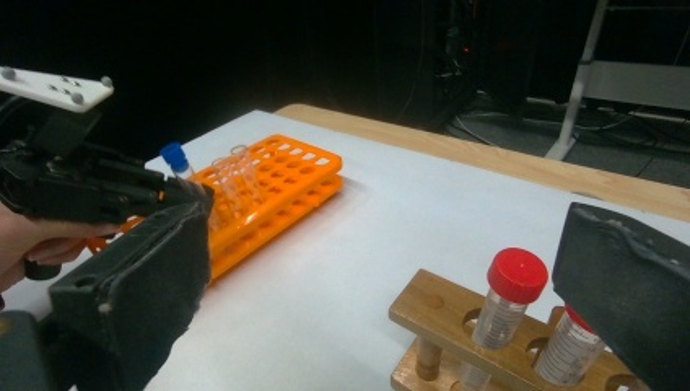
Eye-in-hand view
(1) How far is pixel (337, 77) from where the picture was taken? (Unit: centimetres) A rough figure will do. Number only.
Solution: 165
(2) camera to pixel (362, 325) distance pls
(Unit: centimetres) A rough figure will do. Number only.
Solution: 28
(3) camera to the wooden stand located at (456, 325) distance pls
(Unit: centimetres) A rough figure will do. Number only.
Solution: 17
(4) depth of pixel (440, 123)
(Unit: centimetres) A rough figure will do. Number only.
Solution: 180
(5) Length of the straight line joining pixel (362, 325) and the wooden stand located at (456, 325)? (Unit: centimetres) A rough figure will do. Number only.
Solution: 12
